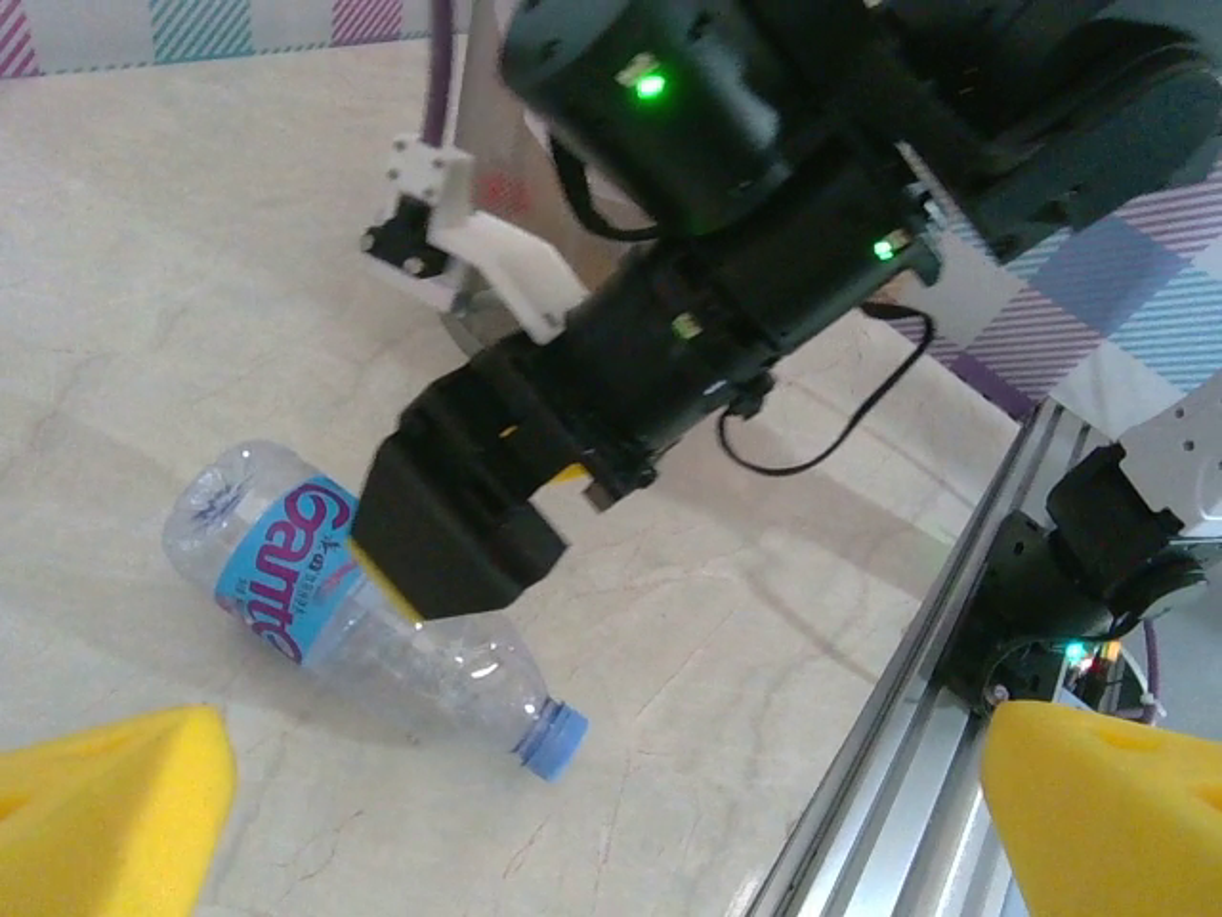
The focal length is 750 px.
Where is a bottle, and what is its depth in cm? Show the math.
Location: (256, 533)
Edge pixels: (198, 480), (563, 770)
Size in the image = √((563 - 198)² + (770 - 480)²) = 466 px
True size ≈ 20.4 cm
Distance from the camera = focal length × true size / size in the image = 750 × 20.4 / 466 = 32.8 cm
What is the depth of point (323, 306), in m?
0.488
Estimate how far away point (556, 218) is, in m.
0.397
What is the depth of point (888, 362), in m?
0.680
